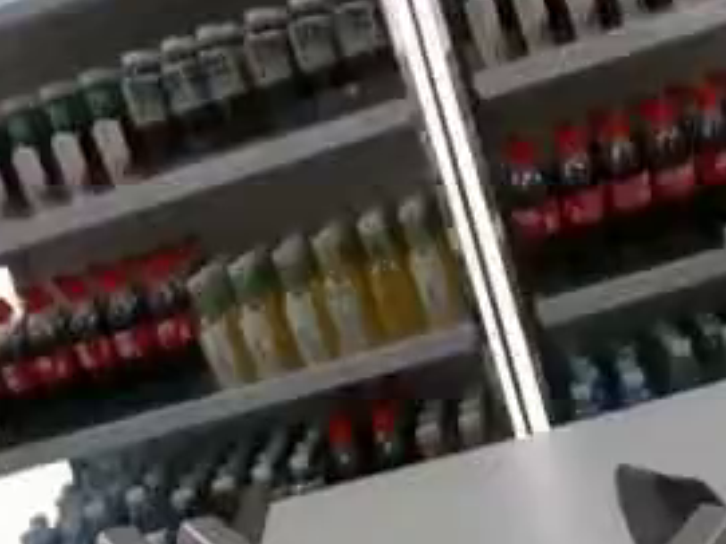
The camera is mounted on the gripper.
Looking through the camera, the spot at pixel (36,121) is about 4.9 feet away.
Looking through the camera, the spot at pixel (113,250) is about 5.9 feet away.
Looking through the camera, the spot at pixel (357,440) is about 4.7 feet away.
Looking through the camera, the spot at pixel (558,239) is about 4.5 feet away.
